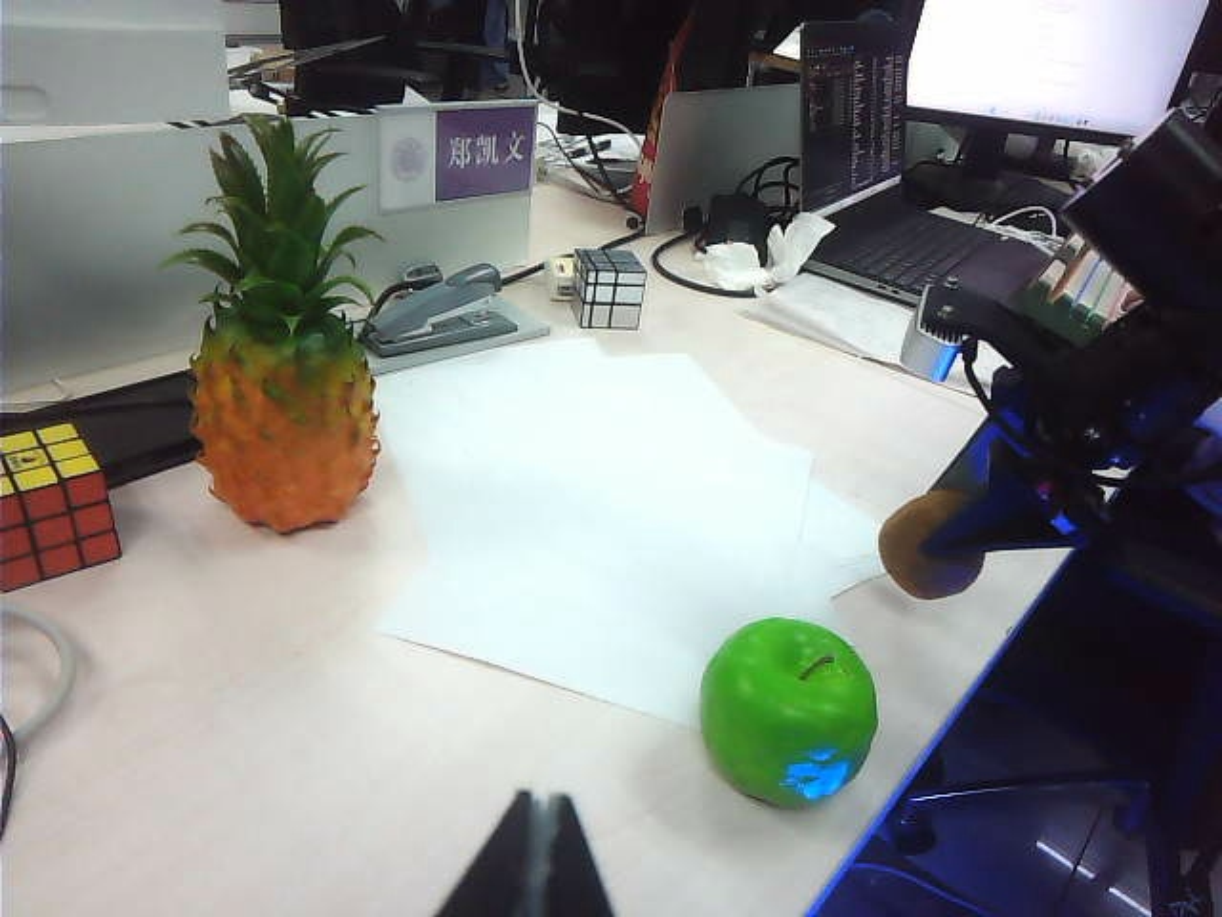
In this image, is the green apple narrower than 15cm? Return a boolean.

true

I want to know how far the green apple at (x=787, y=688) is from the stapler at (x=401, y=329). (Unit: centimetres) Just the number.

47.3

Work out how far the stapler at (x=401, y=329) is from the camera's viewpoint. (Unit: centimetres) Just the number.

71.2

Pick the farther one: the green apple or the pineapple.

pineapple

